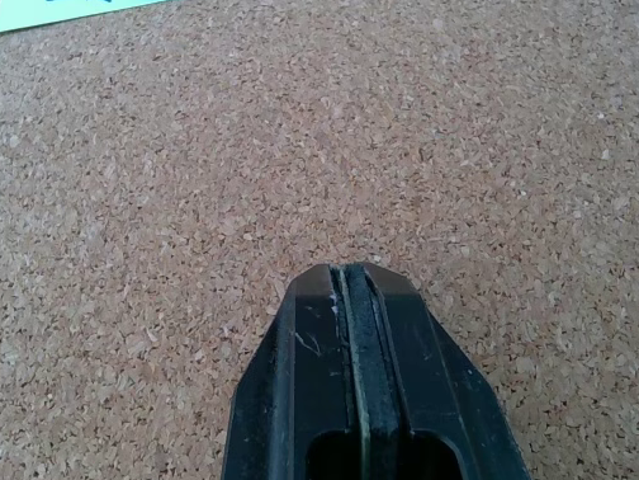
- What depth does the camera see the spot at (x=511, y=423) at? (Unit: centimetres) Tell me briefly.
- Around 9.3cm.
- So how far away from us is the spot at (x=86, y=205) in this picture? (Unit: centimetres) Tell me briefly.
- Roughly 12.7cm from the viewpoint.
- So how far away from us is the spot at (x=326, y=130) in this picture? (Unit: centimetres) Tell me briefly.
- Close to 13.3cm.
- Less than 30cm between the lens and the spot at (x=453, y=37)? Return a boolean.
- true
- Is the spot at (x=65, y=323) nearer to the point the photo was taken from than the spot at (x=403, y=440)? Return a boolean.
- false
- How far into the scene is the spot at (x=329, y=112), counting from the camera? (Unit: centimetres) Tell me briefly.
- 13.6cm or so.
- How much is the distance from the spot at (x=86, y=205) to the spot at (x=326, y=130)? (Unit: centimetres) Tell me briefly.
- Around 6.6cm.
